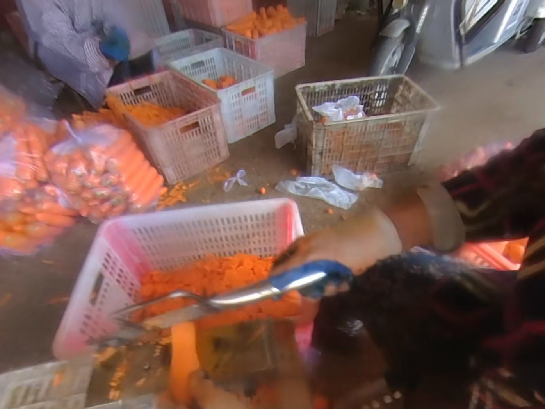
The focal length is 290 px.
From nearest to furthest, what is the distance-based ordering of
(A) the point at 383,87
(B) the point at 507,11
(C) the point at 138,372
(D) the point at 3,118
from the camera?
(C) the point at 138,372
(D) the point at 3,118
(A) the point at 383,87
(B) the point at 507,11

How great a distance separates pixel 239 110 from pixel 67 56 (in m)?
0.792

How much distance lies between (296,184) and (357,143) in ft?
1.084

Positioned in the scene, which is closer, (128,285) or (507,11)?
(128,285)

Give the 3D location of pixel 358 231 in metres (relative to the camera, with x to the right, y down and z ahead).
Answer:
(0.095, 0.030, 0.314)

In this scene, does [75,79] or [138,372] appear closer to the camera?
[138,372]

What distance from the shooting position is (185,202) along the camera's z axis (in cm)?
135.0

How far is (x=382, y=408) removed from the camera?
0.466 metres

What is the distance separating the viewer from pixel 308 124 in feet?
4.085

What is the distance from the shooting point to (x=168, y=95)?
168.8 cm

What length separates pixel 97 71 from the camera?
1.325 metres

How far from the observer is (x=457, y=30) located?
1.557 meters

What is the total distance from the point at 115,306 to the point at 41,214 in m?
0.522

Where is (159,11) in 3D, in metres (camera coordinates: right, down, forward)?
(-0.875, -1.503, 2.304)

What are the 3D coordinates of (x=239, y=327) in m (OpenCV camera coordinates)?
(-0.051, 0.190, 0.444)

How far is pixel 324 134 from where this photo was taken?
119.6cm

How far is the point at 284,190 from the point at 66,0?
1.250 m

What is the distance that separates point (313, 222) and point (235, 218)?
0.440 m

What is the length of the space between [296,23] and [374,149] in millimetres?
1454

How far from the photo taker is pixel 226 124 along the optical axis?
1560 mm

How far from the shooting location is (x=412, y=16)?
1.459 metres

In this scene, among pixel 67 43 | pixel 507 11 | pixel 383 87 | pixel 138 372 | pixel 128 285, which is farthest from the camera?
pixel 507 11

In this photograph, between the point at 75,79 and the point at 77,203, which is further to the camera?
the point at 75,79
